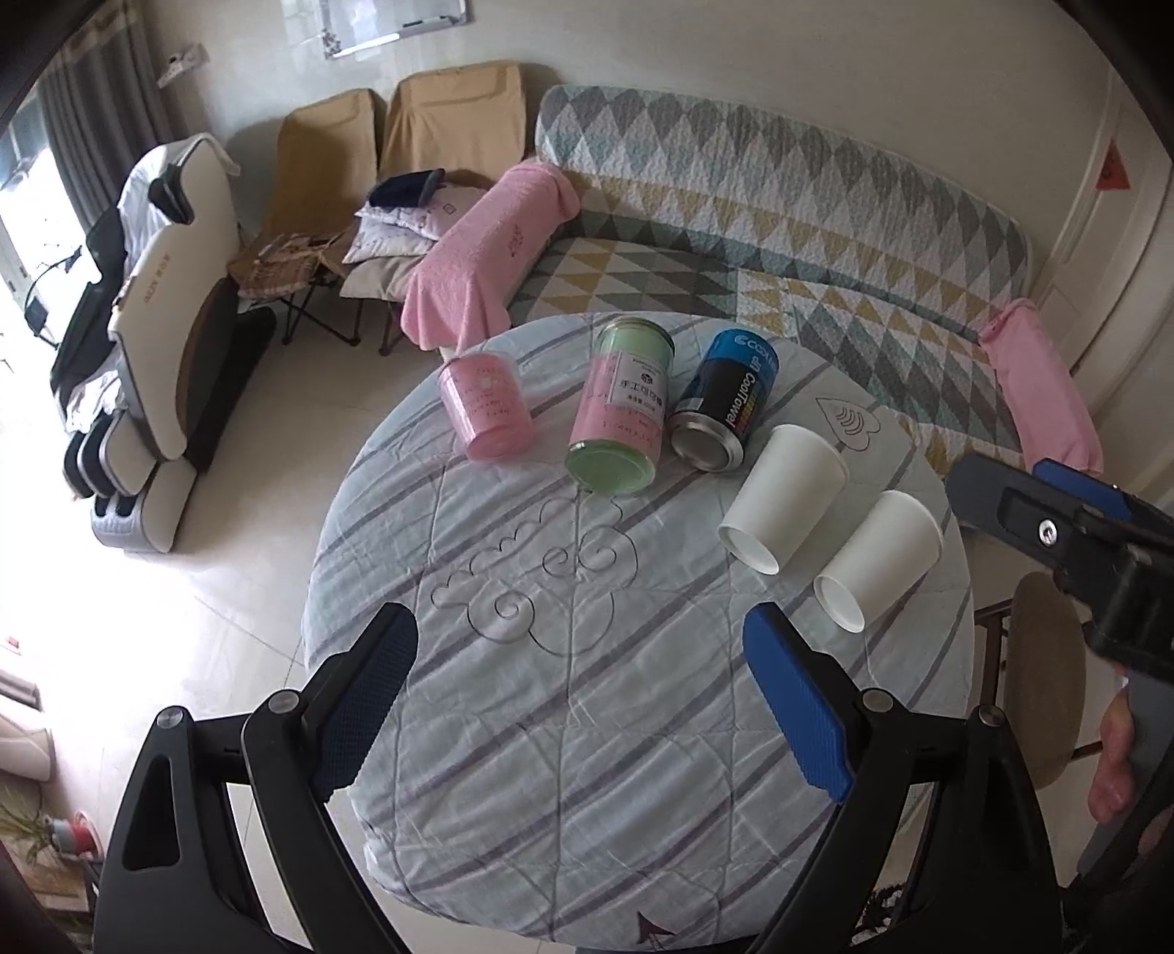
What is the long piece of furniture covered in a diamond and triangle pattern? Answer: A sofa
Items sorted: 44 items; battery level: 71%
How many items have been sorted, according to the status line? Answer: According to the status line, 44 items have been sorted.
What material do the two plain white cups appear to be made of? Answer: The two white cups appear to be made of paper.
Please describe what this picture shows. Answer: The picture shows a living room in which a round, cloth-covered table holds several cups and cylindrical containers, with gripper jaws in the foreground and a sofa, folding chairs and a massage chair behind.
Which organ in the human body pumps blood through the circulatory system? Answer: The heart pumps blood through the circulatory system.
I'm wondering whether the pink cup near <486, 406> is less wide than 4.1 cm. Answer: No.
